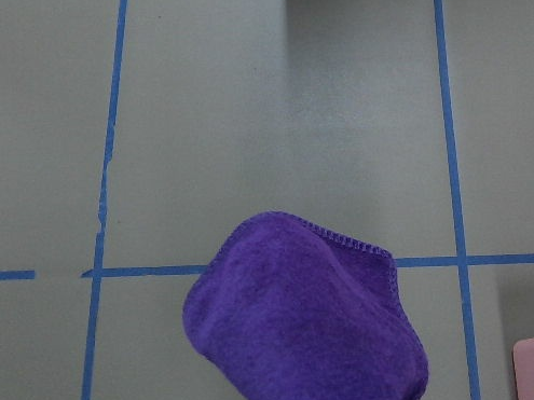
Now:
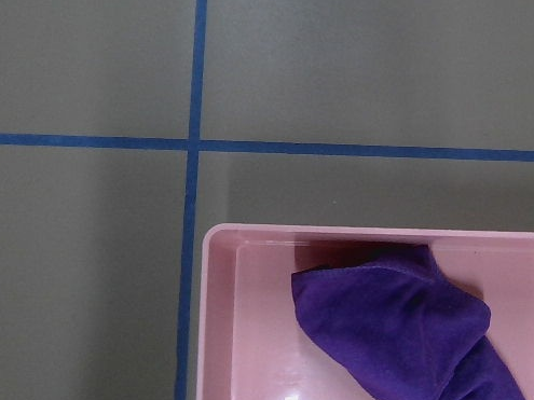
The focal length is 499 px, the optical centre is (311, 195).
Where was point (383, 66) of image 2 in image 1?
out of view
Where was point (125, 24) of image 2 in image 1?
[392, 166]
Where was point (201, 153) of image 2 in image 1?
[470, 267]
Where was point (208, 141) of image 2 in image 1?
[475, 257]
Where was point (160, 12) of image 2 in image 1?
[418, 154]
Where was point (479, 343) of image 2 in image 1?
out of view
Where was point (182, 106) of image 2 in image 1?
[448, 229]
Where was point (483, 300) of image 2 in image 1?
out of view
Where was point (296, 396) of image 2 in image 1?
out of view
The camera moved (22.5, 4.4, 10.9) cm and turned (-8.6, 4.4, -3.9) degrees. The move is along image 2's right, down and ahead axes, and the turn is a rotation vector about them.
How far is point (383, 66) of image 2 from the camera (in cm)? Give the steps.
In image 1: out of view, so can't triangulate
Depth: about 46.1 cm
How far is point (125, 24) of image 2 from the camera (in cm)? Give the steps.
In image 1: (392, 166)
Lens distortion: small
With the camera's turn undone = (392, 166) rotated by (8.6, -4.4, 3.9) degrees = (359, 95)
Disparity in x = 359 - 125 = 234 px
Pixels from centre = 359 - 311 = 48 px
Depth = (focal length * move right - pixels from centre * move ahead) / disparity = (499 * 22.5 - 48 * 10.9) / 234 = (11227.5 - 523.2) / 234 = 10704.3 / 234 = 45.7 cm
